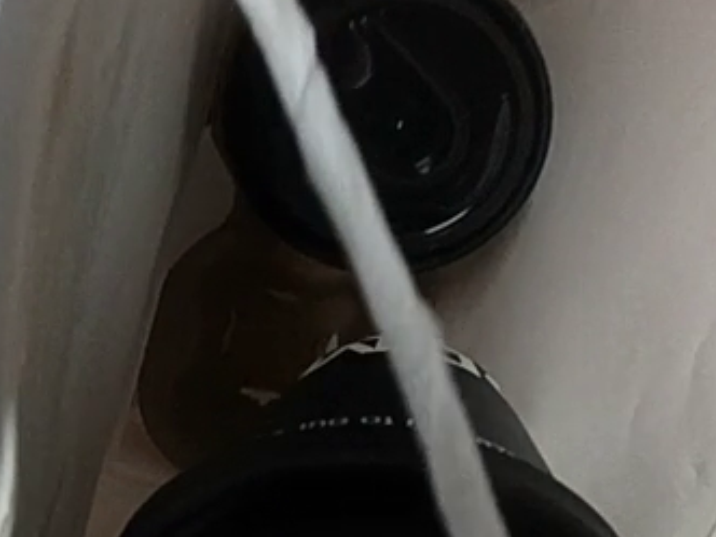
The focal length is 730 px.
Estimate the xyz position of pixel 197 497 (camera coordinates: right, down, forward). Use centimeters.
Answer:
(-2.0, 2.8, 8.4)

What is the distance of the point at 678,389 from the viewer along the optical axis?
26.7cm

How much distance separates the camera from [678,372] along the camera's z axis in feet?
0.877

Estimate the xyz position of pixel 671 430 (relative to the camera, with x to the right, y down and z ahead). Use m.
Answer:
(0.125, 0.062, 0.266)

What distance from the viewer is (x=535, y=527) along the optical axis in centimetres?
8.2

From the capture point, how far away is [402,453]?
0.084 meters

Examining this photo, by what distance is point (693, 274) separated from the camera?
0.875 ft

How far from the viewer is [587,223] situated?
0.289 m

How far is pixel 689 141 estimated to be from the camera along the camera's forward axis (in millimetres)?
271

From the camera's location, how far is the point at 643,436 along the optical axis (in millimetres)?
271

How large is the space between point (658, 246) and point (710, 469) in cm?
9.1

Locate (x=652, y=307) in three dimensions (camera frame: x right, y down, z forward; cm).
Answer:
(11.7, 1.4, 27.4)

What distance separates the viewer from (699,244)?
26.6cm
